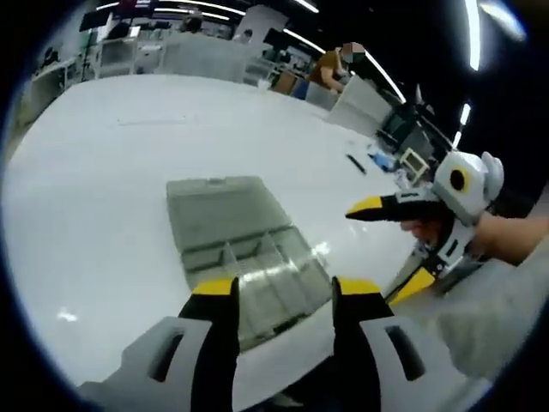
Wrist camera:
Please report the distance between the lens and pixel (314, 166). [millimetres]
about 529 millimetres

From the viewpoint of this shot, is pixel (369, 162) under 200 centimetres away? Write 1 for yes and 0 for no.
1

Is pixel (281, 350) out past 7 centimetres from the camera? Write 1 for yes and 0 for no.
1

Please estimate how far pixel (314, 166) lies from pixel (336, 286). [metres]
about 0.468 metres

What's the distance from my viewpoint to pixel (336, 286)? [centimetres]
about 9.0 centimetres

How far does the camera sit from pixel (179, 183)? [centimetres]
about 24.3 centimetres

